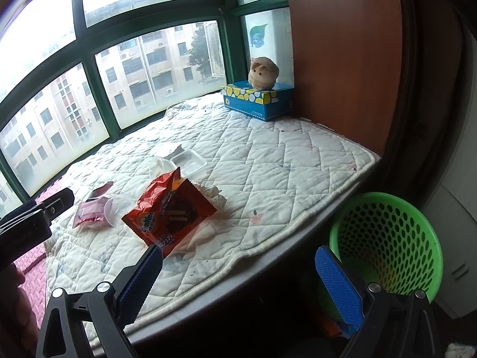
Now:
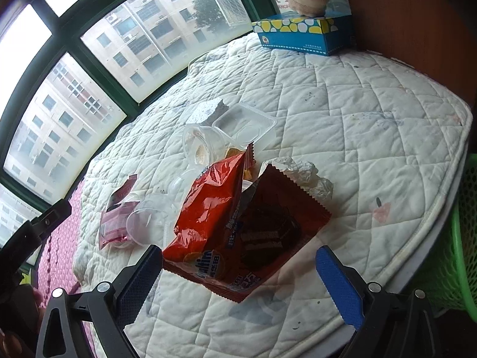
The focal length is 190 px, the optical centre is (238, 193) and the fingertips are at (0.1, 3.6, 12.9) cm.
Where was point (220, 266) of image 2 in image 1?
[155, 225]
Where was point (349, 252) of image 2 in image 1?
[229, 236]
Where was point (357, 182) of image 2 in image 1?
[245, 202]
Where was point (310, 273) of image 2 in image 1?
[204, 245]
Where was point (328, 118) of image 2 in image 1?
[242, 165]
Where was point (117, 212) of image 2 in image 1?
[95, 202]
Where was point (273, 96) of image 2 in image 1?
[215, 147]
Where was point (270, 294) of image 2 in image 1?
[181, 256]
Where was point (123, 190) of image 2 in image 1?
[102, 189]
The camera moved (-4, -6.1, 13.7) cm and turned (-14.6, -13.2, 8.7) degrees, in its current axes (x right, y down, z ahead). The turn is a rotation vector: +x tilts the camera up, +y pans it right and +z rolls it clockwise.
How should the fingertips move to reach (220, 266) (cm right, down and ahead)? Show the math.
In image 1: (155, 225)
Lens distortion: small
Without the rotation = (155, 225) rotated by (14.6, 13.2, -8.7) degrees = (206, 184)
Shift in y = 184 - 266 = -82 px
Pixels from centre = 184 - 193 = -9 px
Depth = (focal length * move down - pixels from centre * move ahead) / shift = (190 * (-6.1) - (-9) * 13.7) / (-82) = (-1159 - (-123.3)) / (-82) = -1035.7 / (-82) = 12.6 cm
Right of the camera: about -1.3 cm
Down from the camera: about 5.2 cm
Offset = (right, down, depth) - fingertips = (-1.3, 5.2, 12.6) - (0.1, 3.6, 12.9) = (-1.4, 1.6, -0.3) cm
Between the fingers? maybe
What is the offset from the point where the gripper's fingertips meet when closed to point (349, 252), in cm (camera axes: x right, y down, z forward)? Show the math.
In image 1: (229, 236)
Lens distortion: too large to triangulate
Depth: about 13.6 cm
Right of the camera: about 9.4 cm
Down from the camera: about 5.0 cm
Offset = (right, down, depth) - fingertips = (9.4, 5.0, 13.6) - (0.1, 3.6, 12.9) = (9.3, 1.4, 0.7) cm
Between the fingers? no
